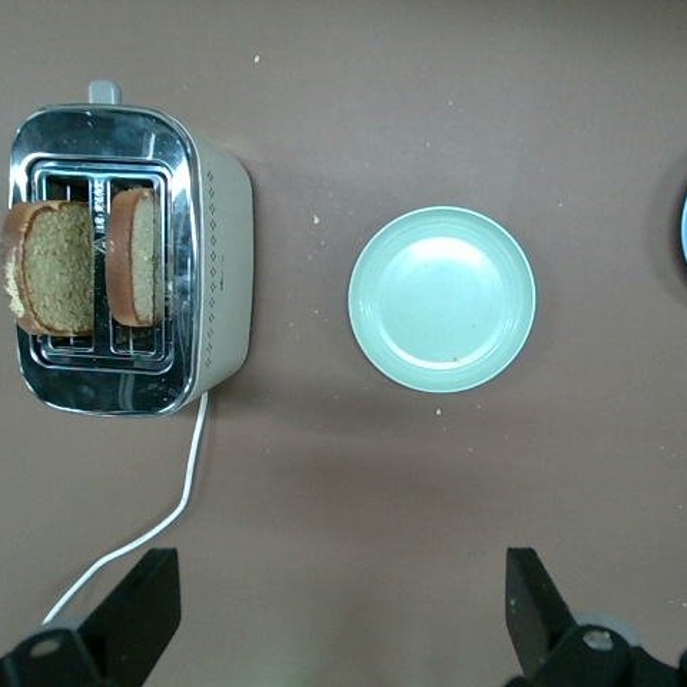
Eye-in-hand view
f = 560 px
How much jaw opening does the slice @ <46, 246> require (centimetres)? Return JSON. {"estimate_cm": 6.6}
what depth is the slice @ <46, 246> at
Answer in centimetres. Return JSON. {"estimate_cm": 41.4}
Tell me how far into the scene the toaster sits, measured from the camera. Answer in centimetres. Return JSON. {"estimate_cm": 42.3}
